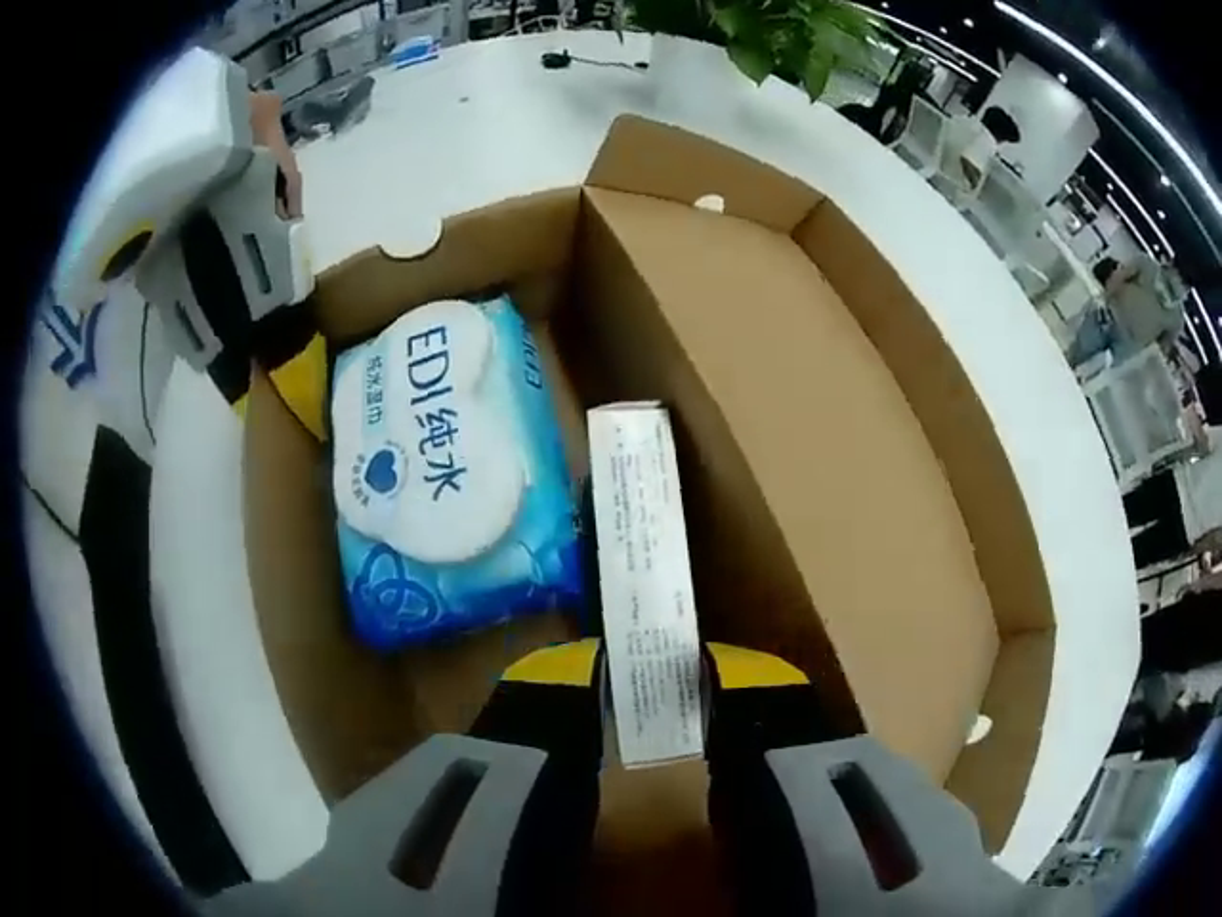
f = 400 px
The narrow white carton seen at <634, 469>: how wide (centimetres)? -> 2.7
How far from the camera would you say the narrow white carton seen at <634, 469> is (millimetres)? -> 129
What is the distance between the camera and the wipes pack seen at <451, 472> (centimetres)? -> 12.1
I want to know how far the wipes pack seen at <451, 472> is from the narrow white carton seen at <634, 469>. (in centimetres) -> 6.0
